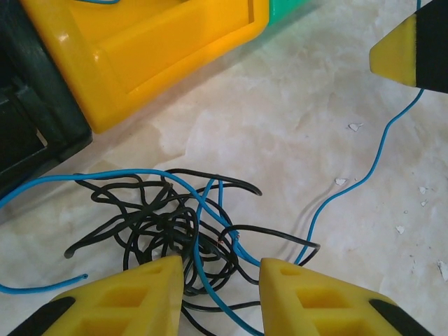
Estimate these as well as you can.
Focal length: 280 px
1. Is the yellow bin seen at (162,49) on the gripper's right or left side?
left
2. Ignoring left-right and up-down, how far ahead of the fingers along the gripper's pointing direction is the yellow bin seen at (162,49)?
~5.3 cm
